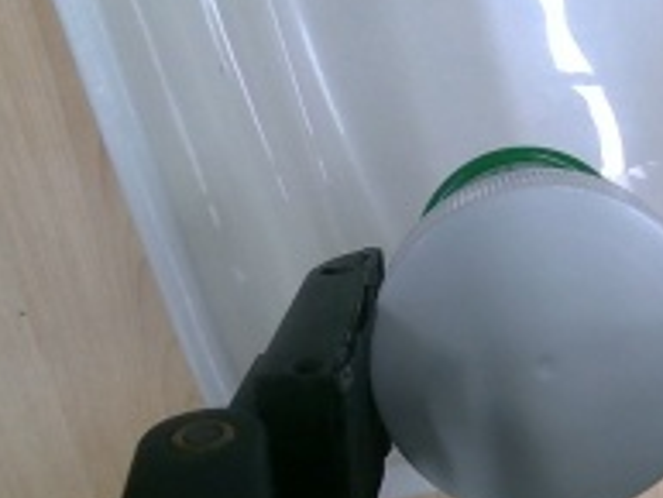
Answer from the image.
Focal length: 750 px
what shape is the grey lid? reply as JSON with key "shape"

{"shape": "round"}

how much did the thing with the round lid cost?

can't tell from the photo

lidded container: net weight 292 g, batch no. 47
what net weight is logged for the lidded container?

Its logged net weight is 292 g.

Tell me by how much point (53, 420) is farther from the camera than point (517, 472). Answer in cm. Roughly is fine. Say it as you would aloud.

twenty centimetres

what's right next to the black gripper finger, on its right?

A container with a pale grey lid is right next to it.

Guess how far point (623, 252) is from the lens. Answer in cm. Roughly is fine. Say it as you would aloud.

eight centimetres

